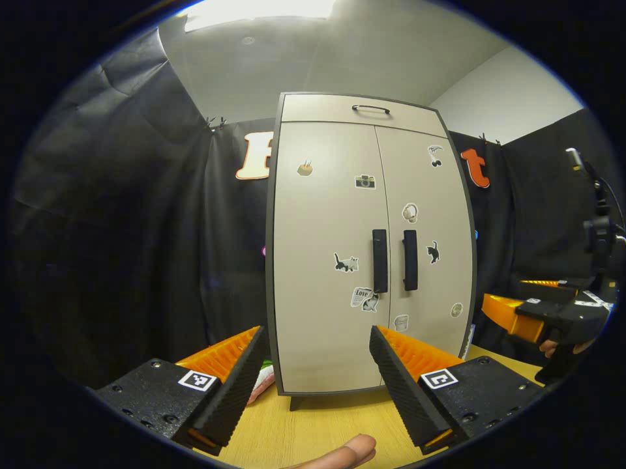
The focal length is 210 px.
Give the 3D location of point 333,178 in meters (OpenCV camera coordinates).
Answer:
(0.044, -0.139, 0.440)

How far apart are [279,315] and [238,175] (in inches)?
28.22

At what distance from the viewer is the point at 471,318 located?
1.291 feet

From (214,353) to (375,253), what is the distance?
35.2cm

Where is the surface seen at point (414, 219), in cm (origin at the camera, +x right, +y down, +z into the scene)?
(23.2, -4.1, 43.6)

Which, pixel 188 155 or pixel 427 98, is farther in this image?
pixel 427 98

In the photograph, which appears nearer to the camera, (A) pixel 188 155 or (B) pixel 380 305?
(B) pixel 380 305

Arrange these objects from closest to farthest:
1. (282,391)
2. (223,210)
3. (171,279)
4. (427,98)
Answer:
(282,391), (171,279), (223,210), (427,98)

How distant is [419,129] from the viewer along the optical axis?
480mm

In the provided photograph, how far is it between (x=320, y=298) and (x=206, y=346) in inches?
29.41

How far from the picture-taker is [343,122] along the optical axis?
1.536ft

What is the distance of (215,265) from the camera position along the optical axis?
0.803 metres

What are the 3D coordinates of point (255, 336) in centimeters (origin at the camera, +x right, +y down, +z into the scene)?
(-4.1, 8.0, 12.5)

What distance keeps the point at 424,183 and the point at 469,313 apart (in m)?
0.411

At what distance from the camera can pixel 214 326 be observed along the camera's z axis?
77.7cm

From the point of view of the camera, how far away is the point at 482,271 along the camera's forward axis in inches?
30.65

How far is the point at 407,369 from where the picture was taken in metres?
0.079

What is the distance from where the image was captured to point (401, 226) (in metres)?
0.432

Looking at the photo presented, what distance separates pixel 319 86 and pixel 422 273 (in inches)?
81.45

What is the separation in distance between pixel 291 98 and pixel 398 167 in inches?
14.96

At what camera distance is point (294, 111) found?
0.470 metres

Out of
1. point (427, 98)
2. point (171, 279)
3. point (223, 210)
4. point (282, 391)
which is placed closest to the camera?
point (282, 391)

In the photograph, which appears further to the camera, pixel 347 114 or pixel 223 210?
pixel 223 210
